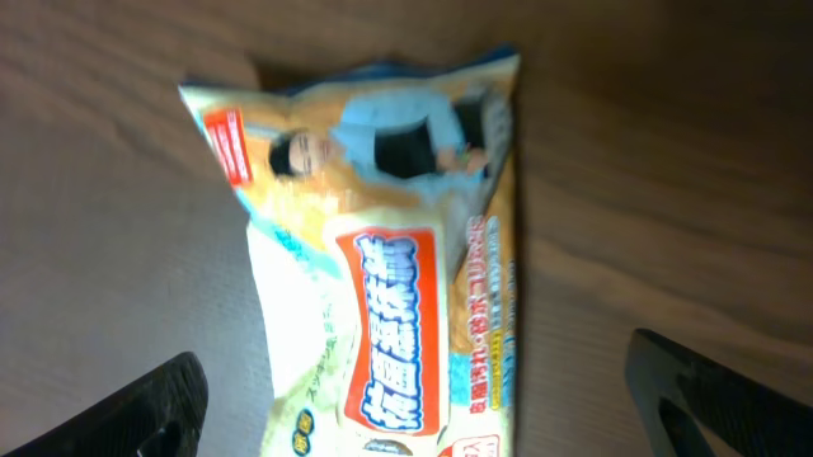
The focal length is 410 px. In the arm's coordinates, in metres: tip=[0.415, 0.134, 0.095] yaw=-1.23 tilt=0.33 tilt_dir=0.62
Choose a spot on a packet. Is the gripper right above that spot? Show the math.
Packet: pixel (365, 156)
Going straight down, the gripper lands at: (418, 305)
Offset right in the image ≈ -0.018 m
Offset up in the image ≈ 0.053 m
Image right, in the arm's axes = (cos(yaw), sin(yaw)) = (cos(-1.23), sin(-1.23)) = (0.334, -0.942)
Image up, in the arm's axes = (-sin(yaw), cos(yaw)) = (0.942, 0.334)
Move = offset right × image right + offset up × image up = -0.018 × (0.334, -0.942) + 0.053 × (0.942, 0.334) = (0.044, 0.035) m
Target = tip + move = (0.415, 0.134) + (0.044, 0.035) = (0.459, 0.169) m
Length of the move = √(0.044² + 0.035²) = 0.056 m
Lined up (within 0.02 m)? 0.056 ≥ 0.02, so no
